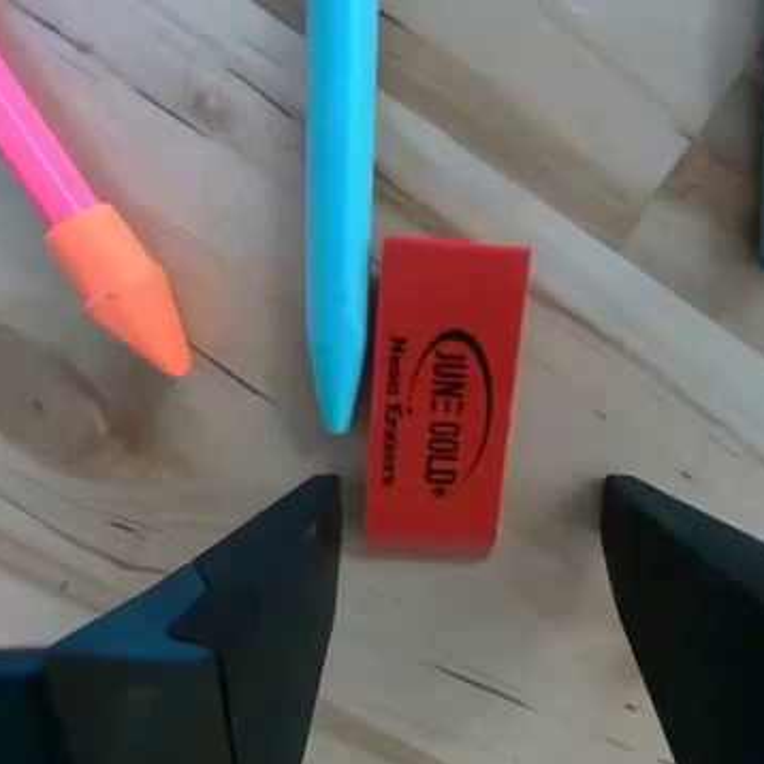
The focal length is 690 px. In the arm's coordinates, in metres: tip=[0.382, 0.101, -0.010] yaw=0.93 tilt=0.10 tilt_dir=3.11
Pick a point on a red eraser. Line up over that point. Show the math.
Red eraser: pixel (444, 395)
Going straight down, the gripper lands at: (481, 502)
Error right in the image ≈ -0.006 m
Error up in the image ≈ 0.019 m
Image right, in the arm's axes = (cos(yaw), sin(yaw)) = (cos(0.93), sin(0.93)) = (0.598, 0.802)
Image up, in the arm's axes = (-sin(yaw), cos(yaw)) = (-0.802, 0.598)
Move = error right × image right + error up × image up = -0.006 × (0.598, 0.802) + 0.019 × (-0.802, 0.598) = (-0.019, 0.007) m
New position = tip + move = (0.382, 0.101) + (-0.019, 0.007) = (0.363, 0.108) m
Length of the move = √((-0.019)² + 0.007²) = 0.02025 m
Lined up already (within 0.02 m)? 0.02025 ≥ 0.02, so no
